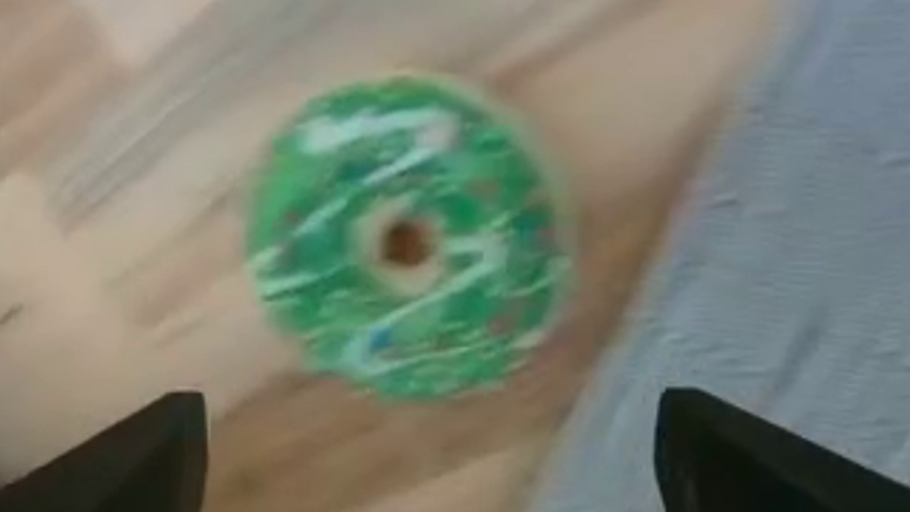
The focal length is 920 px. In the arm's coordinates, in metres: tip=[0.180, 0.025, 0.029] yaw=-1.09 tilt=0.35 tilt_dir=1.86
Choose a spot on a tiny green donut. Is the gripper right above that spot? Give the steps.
Tiny green donut: pixel (408, 226)
Going straight down, the gripper lands at: (495, 345)
Error right in the picture ≈ -0.014 m
Error up in the picture ≈ 0.018 m
Picture right, in the arm's axes = (cos(yaw), sin(yaw)) = (cos(-1.09), sin(-1.09)) = (0.462, -0.887)
Picture up, in the arm's axes = (-sin(yaw), cos(yaw)) = (0.887, 0.462)
Move = error right × picture right + error up × picture up = -0.014 × (0.462, -0.887) + 0.018 × (0.887, 0.462) = (0.009, 0.021) m
New position = tip + move = (0.180, 0.025) + (0.009, 0.021) = (0.189, 0.046) m
Distance to move = √(0.009² + 0.021²) = 0.023 m
Lined up (within 0.02 m)? 0.023 ≥ 0.02, so no
